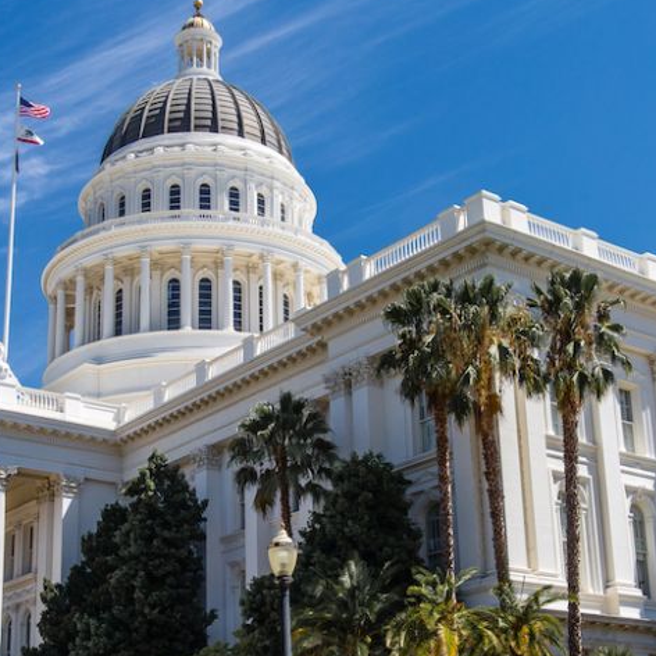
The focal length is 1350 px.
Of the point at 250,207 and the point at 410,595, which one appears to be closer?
the point at 410,595

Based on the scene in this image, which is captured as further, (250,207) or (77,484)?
(250,207)

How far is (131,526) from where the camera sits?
48.5 meters

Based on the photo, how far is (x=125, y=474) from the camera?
190 ft

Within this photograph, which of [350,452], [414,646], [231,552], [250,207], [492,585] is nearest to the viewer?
[414,646]

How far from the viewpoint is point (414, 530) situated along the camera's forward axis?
38331 mm

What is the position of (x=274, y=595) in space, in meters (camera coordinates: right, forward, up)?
(-1.48, 37.22, -7.38)

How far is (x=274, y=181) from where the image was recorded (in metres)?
78.8

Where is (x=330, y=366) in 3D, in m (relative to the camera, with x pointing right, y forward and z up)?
(0.07, 45.46, -1.29)

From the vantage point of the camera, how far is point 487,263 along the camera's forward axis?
39.8 meters

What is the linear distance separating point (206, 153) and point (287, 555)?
189 feet

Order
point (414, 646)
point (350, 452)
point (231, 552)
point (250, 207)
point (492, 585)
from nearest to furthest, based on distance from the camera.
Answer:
point (414, 646) → point (492, 585) → point (350, 452) → point (231, 552) → point (250, 207)

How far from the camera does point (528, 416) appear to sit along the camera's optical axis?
39.2 meters

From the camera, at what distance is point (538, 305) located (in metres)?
34.6

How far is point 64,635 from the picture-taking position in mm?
48034

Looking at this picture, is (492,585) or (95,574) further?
(95,574)

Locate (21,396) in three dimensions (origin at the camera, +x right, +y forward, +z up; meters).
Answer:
(-12.88, 56.85, -2.89)

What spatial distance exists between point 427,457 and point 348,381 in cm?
463

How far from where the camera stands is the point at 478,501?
3804cm

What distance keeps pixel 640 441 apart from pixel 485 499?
27.1ft

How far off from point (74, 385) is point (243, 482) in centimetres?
2969

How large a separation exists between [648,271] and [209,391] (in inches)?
693

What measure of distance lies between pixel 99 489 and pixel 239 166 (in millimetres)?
25981
